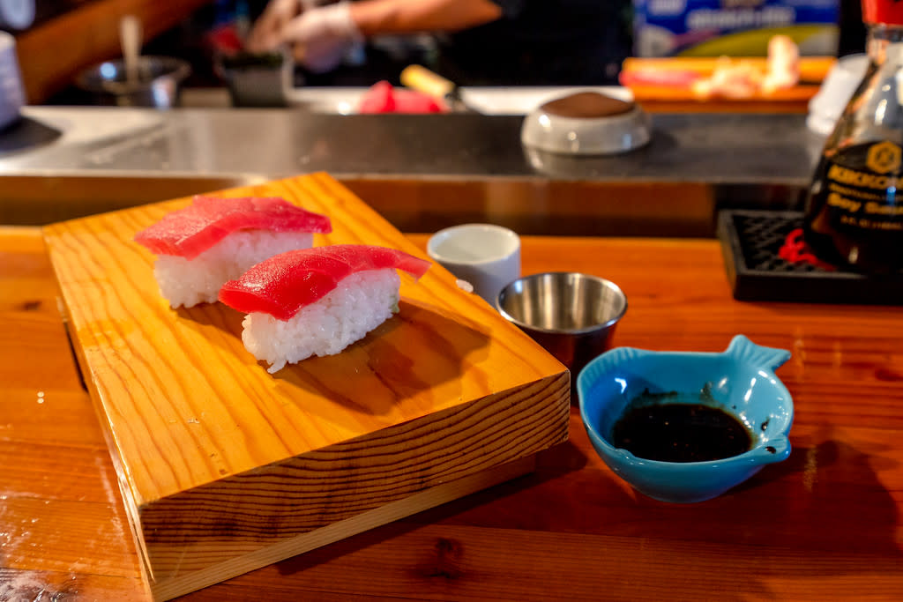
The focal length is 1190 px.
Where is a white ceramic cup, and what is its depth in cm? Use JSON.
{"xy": [479, 256], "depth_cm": 65.3}
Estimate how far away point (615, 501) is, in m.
0.526
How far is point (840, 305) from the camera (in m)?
0.654
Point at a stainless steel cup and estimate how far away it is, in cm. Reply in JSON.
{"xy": [565, 313], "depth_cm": 62.3}
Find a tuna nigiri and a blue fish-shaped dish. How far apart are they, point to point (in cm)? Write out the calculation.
Tuna nigiri: pixel (317, 299), depth ≈ 50.9 cm
Blue fish-shaped dish: pixel (694, 380), depth ≈ 55.8 cm
Difference across the image ≈ 17.5 cm
Depth difference = 55.8 - 50.9 = 4.9 cm
Distance = sqrt(difference across the image^2 + depth difference^2) = sqrt(17.5^2 + 4.9^2) = 18.2 cm
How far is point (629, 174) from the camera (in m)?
0.743
